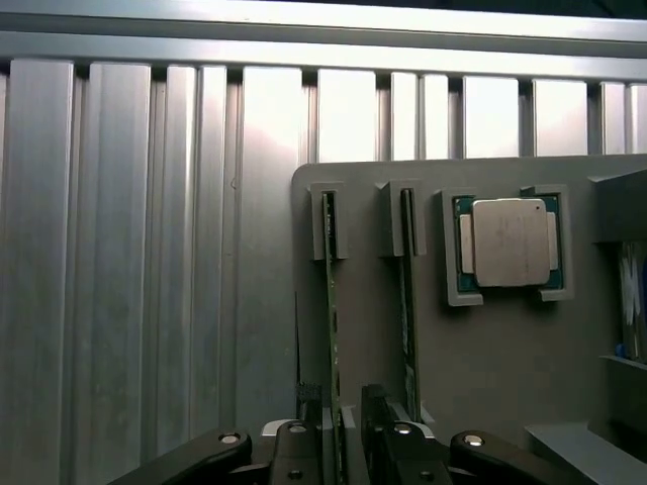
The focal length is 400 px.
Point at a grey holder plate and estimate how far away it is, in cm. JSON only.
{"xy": [511, 363], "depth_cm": 20.5}
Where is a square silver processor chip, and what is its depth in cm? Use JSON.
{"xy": [511, 226], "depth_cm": 19.3}
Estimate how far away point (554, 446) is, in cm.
18.9
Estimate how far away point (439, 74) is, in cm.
21.9
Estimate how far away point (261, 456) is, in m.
0.100
